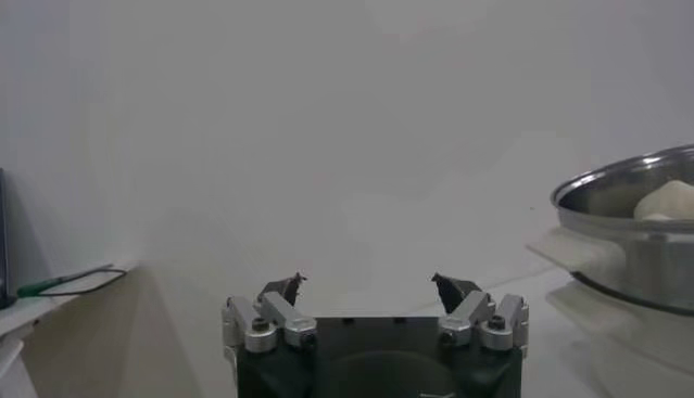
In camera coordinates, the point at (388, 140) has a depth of 26 in.
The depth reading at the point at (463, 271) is 28 in.
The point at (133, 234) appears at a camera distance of 26 in.
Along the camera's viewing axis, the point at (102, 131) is 25 in out.
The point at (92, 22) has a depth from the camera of 24 in.
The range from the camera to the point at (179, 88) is 25 in.
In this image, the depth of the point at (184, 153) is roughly 25 in.
